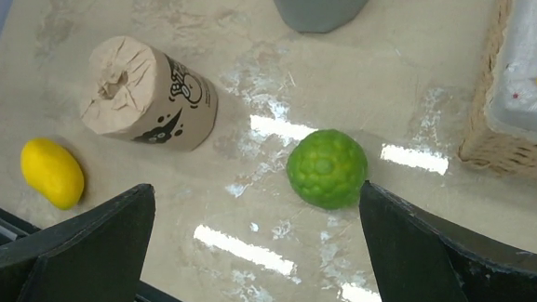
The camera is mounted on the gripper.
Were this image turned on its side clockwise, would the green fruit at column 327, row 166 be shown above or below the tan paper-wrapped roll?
below
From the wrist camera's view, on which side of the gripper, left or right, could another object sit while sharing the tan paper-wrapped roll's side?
left
